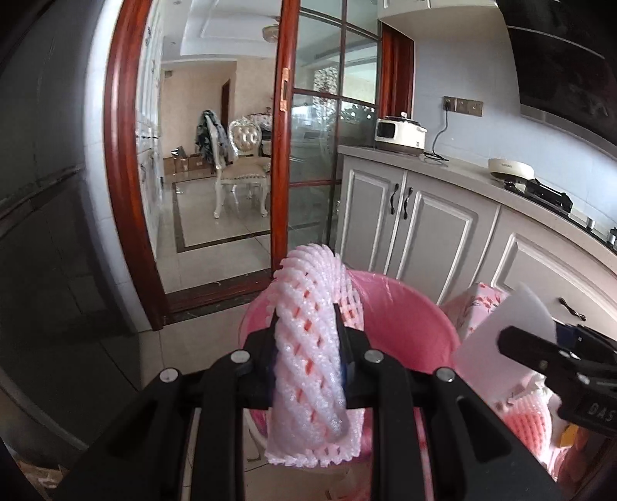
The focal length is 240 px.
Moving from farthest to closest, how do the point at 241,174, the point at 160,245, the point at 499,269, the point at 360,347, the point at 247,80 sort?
1. the point at 247,80
2. the point at 241,174
3. the point at 160,245
4. the point at 499,269
5. the point at 360,347

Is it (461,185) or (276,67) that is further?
(276,67)

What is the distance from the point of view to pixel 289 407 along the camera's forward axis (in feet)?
0.202

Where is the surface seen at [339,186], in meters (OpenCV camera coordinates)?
(0.185, -0.402, 1.374)

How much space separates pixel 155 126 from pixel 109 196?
82.85 inches

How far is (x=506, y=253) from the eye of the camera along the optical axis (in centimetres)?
53.7

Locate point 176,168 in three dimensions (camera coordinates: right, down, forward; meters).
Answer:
(-2.824, -1.833, 4.327)

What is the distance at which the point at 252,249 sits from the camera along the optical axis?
71.03 inches

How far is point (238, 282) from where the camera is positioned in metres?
1.423

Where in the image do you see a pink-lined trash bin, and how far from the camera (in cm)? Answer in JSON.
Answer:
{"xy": [409, 328], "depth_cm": 29.7}

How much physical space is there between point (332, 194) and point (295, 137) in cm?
42.9

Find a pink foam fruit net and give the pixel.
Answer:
(309, 358)

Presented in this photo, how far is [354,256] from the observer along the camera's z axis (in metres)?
1.209

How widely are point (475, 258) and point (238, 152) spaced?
3.198 meters

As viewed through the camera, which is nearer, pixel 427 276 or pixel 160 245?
pixel 427 276

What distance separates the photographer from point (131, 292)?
0.849 metres

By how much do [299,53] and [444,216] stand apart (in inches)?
40.30

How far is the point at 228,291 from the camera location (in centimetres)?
134.3

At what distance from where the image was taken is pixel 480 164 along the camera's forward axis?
0.961 meters
